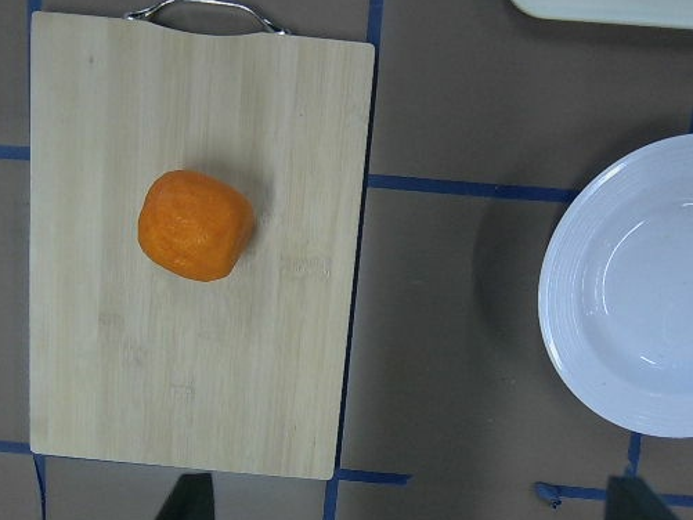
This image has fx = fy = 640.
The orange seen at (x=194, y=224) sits 41.2 centimetres from the camera.
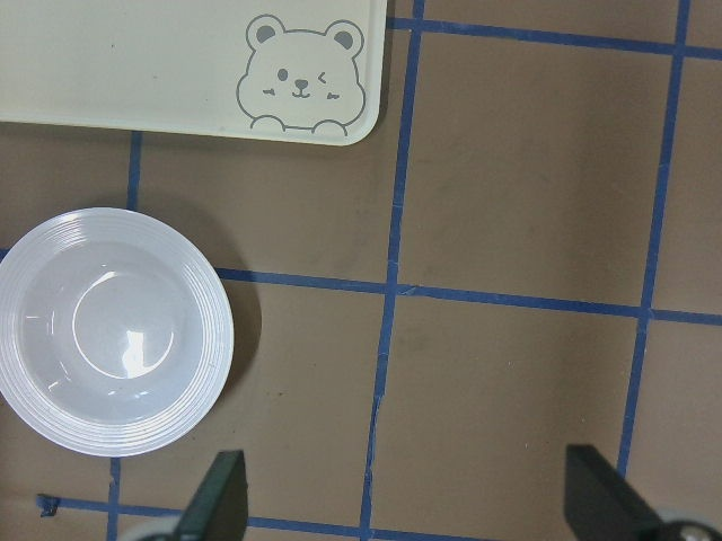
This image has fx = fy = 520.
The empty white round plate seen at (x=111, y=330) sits 49.0 centimetres from the camera.
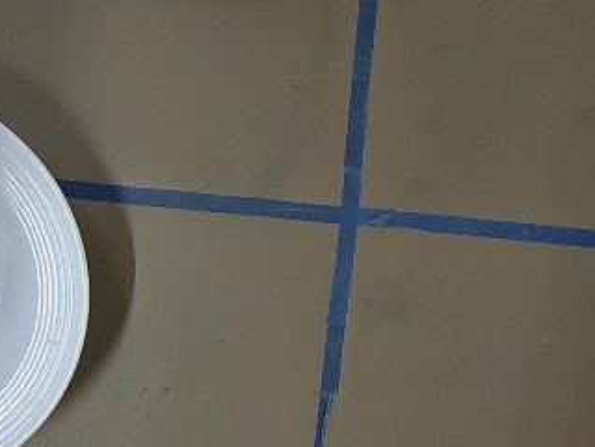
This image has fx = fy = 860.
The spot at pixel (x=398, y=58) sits 47.6 centimetres from the camera.
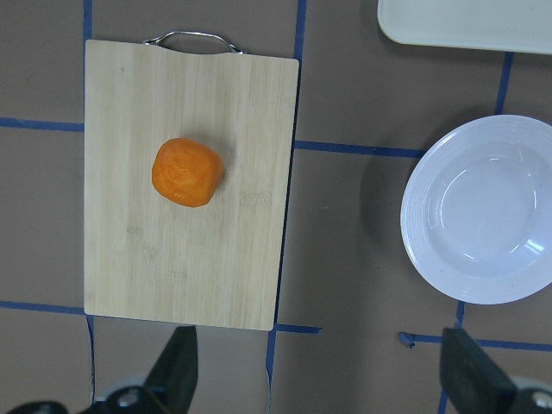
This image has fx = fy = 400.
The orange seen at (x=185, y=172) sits 41.3 centimetres from the camera.
